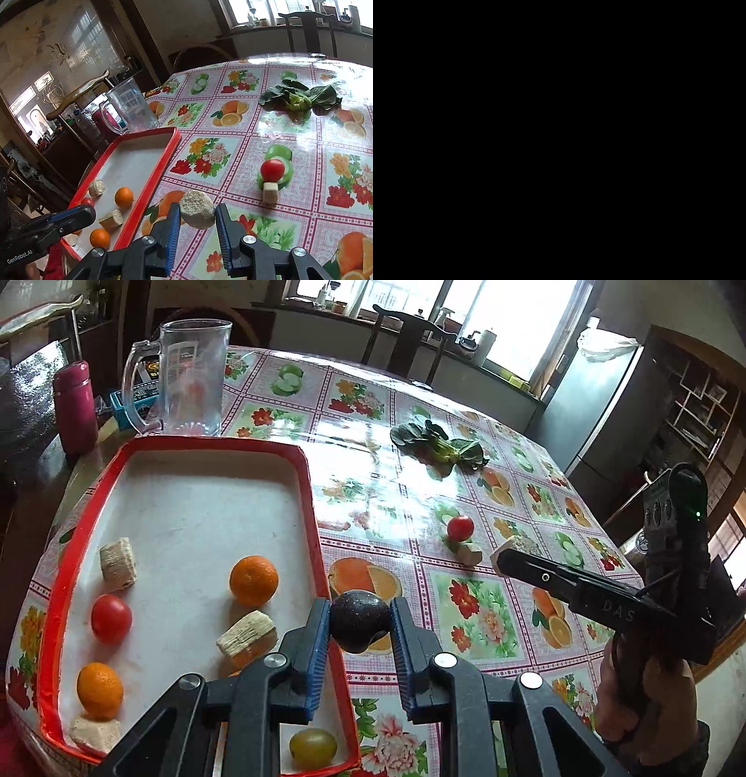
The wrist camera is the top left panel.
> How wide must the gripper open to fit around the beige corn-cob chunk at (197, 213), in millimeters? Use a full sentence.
The beige corn-cob chunk at (197, 213) measures 25 millimeters across.
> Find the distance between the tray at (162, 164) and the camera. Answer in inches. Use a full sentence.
In camera coordinates, the tray at (162, 164) has a depth of 11.0 inches.
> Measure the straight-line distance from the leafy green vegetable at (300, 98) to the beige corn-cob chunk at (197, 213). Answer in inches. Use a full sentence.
The segment joining the leafy green vegetable at (300, 98) and the beige corn-cob chunk at (197, 213) has a length of 11.0 inches.
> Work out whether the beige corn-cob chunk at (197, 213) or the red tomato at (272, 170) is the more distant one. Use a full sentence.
Between the beige corn-cob chunk at (197, 213) and the red tomato at (272, 170), the greater distance from the camera belongs to the red tomato.
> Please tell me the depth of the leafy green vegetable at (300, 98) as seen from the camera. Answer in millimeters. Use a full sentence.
The camera is separated from the leafy green vegetable at (300, 98) by 251 millimeters.
